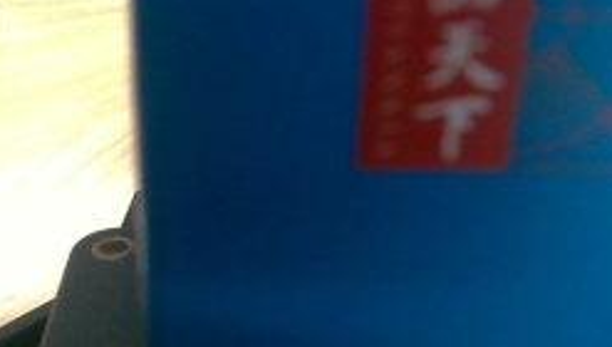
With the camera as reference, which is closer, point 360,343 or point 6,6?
point 360,343

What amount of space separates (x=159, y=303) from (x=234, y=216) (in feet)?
0.04

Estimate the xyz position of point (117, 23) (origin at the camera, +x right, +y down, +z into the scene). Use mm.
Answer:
(-122, -97, 332)

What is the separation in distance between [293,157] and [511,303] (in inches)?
0.96

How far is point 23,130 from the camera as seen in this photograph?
0.793 feet

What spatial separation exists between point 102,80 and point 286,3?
0.28 metres

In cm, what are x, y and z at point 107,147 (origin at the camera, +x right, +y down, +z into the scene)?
(-10.4, -1.3, 27.2)

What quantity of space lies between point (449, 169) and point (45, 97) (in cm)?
26.0

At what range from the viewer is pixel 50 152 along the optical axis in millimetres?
246

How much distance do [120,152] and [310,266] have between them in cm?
24.7

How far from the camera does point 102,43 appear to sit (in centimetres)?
31.1

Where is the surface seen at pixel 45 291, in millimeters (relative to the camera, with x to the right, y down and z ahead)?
(-106, 48, 211)

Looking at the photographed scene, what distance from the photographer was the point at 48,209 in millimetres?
231

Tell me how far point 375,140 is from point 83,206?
226 millimetres

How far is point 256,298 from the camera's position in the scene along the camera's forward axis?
0.05m

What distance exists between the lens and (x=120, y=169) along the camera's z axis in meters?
0.27

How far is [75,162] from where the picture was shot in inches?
9.97

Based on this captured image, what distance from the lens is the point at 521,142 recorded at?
4.8cm

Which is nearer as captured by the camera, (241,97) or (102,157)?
(241,97)

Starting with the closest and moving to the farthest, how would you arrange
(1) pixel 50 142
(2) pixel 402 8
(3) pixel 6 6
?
(2) pixel 402 8
(1) pixel 50 142
(3) pixel 6 6

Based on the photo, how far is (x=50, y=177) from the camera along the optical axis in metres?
0.24

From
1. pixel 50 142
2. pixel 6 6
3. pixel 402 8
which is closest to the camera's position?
pixel 402 8
